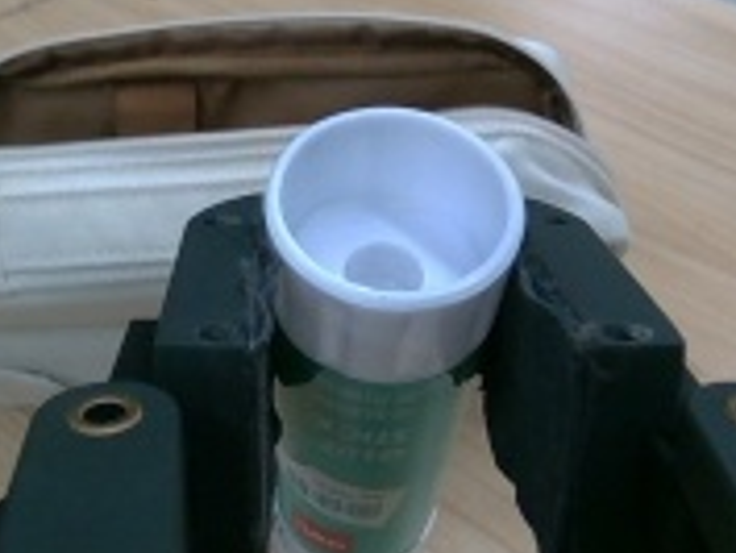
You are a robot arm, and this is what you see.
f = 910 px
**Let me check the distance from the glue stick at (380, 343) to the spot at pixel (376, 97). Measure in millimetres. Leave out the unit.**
205

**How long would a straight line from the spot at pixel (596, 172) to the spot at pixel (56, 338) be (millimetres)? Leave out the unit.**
158

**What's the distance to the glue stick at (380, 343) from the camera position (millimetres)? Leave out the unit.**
88

